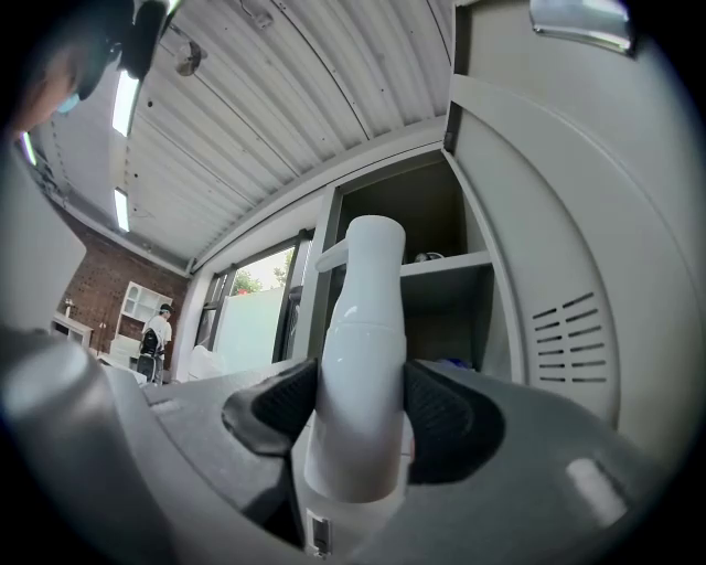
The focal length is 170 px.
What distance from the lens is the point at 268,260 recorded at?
2009 millimetres

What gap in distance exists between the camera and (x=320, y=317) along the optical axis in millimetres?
254

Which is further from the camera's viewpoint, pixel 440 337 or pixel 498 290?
pixel 440 337

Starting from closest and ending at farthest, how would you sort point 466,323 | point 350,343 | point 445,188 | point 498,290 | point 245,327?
point 350,343
point 498,290
point 445,188
point 466,323
point 245,327

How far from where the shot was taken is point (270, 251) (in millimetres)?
1988

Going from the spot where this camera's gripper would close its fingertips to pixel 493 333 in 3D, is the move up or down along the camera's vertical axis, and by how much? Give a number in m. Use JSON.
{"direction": "down", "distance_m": 0.038}

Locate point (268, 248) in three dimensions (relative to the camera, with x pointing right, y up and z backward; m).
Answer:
(-1.131, 0.390, -2.025)

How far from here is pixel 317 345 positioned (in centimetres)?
23.6

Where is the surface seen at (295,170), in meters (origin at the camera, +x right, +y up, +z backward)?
(-0.568, 1.027, -1.372)

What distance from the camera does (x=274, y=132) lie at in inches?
40.35

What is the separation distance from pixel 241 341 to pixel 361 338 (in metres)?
2.165

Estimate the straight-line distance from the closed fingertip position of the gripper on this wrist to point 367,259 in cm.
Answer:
6.9

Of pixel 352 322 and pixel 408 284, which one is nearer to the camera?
pixel 352 322

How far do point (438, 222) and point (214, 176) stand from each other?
218.1 cm

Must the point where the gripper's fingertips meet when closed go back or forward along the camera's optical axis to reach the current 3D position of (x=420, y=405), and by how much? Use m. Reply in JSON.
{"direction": "back", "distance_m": 0.034}

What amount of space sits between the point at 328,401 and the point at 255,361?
71.33 inches

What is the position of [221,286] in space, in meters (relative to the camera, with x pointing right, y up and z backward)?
(-2.476, -0.144, -2.602)

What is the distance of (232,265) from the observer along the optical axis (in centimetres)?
248.5

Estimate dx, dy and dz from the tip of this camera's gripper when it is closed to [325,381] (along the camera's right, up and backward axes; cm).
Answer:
(-1.1, -1.0, 1.5)

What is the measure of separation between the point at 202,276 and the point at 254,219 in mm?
2313

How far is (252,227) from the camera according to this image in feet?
5.868

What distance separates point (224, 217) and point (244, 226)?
53.3cm

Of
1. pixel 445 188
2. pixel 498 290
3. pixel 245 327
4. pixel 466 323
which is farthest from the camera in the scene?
pixel 245 327

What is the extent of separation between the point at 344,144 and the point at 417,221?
1204 mm

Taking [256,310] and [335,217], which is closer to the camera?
[335,217]

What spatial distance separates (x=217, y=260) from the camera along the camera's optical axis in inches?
95.93

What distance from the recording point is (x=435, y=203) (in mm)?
382
